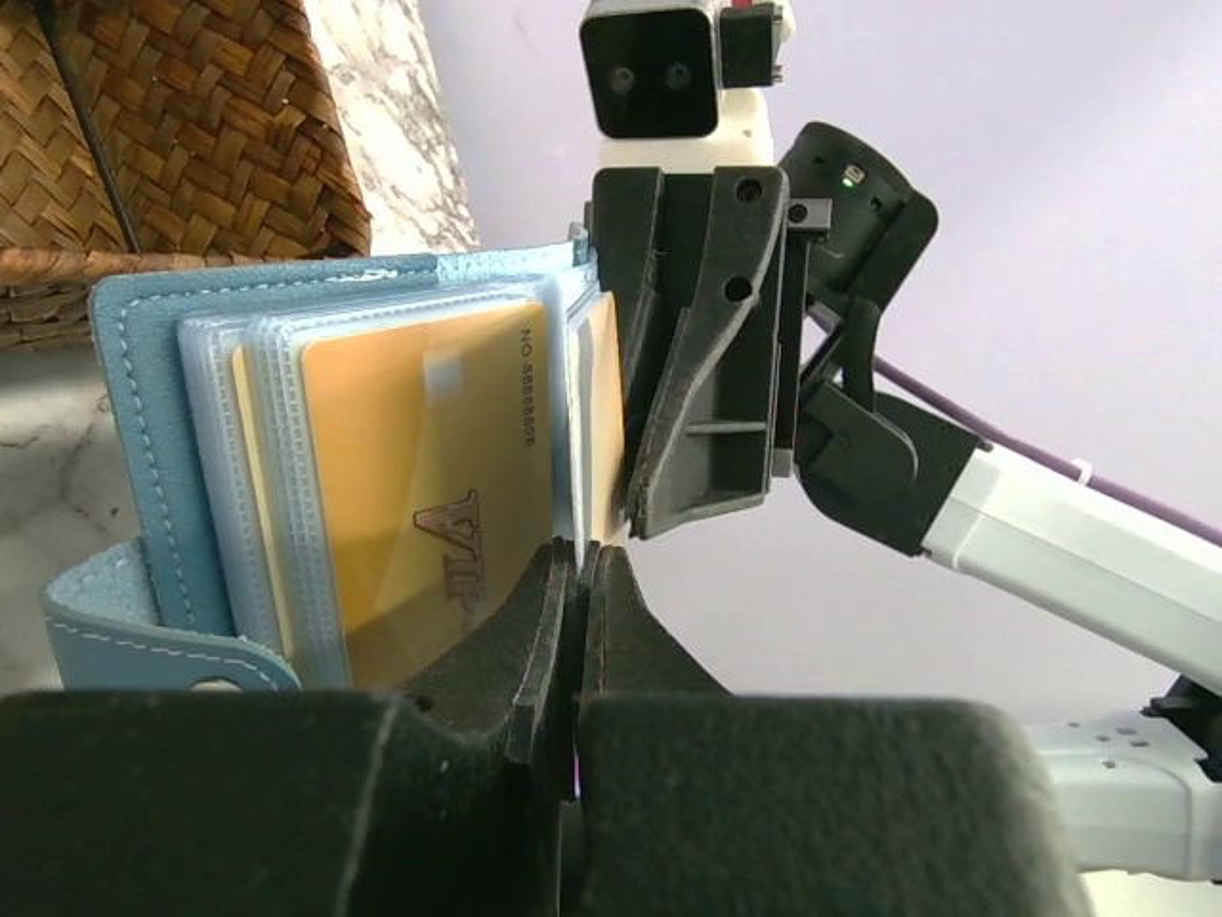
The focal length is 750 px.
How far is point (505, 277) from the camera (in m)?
0.152
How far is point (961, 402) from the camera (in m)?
0.603
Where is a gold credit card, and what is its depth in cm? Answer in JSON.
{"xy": [430, 411], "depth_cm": 13.2}
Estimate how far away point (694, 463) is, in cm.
20.9
